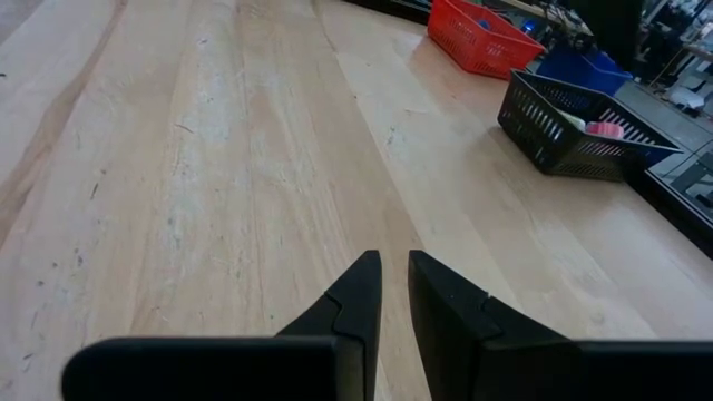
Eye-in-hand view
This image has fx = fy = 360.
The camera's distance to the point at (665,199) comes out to 353 millimeters.
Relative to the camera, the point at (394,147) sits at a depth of 279 millimeters.
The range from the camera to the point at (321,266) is 176 millimeters.
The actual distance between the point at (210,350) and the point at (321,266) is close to 142 millimeters.
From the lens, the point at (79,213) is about 154 millimeters away.
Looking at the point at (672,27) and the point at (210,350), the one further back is the point at (672,27).
